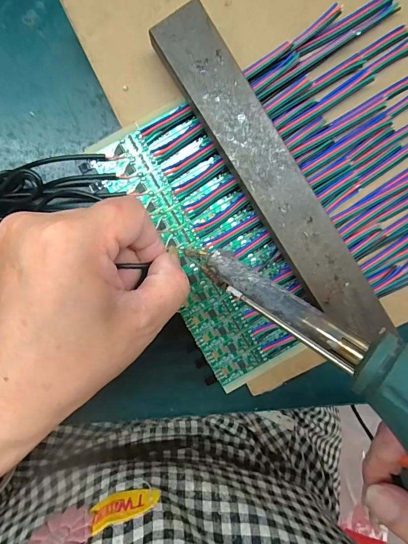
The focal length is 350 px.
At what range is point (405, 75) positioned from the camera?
0.658ft

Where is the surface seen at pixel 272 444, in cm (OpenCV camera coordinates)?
(6.2, 15.6, 31.5)

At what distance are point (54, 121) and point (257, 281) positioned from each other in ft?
0.572

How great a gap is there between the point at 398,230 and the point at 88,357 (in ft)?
0.606

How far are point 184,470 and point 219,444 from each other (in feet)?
0.290

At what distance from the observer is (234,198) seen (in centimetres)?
20.3

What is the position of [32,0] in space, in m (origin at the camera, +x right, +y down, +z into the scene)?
(-0.110, -0.174, 0.222)

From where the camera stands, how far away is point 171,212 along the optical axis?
202mm

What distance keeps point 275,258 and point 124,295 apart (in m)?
0.094

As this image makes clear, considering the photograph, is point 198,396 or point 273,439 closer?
point 198,396

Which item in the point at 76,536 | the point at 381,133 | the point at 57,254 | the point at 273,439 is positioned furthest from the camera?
the point at 273,439

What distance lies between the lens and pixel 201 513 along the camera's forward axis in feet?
0.612

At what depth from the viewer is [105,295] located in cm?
14.4

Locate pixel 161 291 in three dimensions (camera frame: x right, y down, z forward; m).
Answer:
(-0.020, 0.009, 0.166)

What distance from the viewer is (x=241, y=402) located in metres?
0.253

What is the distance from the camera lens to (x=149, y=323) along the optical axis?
159mm

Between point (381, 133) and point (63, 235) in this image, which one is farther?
point (381, 133)

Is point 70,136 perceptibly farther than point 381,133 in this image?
Yes

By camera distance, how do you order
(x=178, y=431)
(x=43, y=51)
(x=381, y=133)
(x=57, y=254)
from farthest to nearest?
(x=178, y=431) > (x=43, y=51) > (x=381, y=133) > (x=57, y=254)

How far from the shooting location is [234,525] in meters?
0.182

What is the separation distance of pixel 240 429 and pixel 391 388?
0.688ft

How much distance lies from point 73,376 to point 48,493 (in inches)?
5.10

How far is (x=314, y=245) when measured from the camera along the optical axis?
0.188 metres
